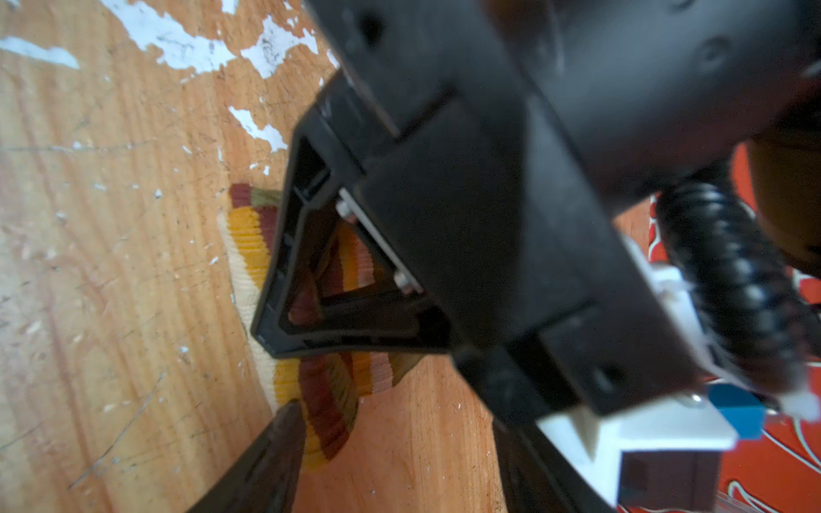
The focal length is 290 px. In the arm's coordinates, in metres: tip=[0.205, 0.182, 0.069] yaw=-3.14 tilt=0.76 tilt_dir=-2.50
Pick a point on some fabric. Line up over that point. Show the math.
Fabric: at (329, 381)
Going straight down, the gripper lands at: (352, 376)
Offset right in the picture ≈ -0.012 m
Offset up in the picture ≈ 0.003 m
Picture right, in the arm's axes = (cos(yaw), sin(yaw)) = (cos(-3.14), sin(-3.14)) = (-1.000, -0.002)
Picture up, in the arm's axes = (-sin(yaw), cos(yaw)) = (0.002, -1.000)
Move = offset right × picture right + offset up × picture up = -0.012 × (-1.000, -0.002) + 0.003 × (0.002, -1.000) = (0.012, -0.003) m
Target = tip + move = (0.205, 0.182) + (0.012, -0.003) = (0.217, 0.179) m
Distance to move = √(0.012² + (-0.003)²) = 0.012 m
Lined up before moving (within 0.02 m)? 0.012 < 0.02, so yes
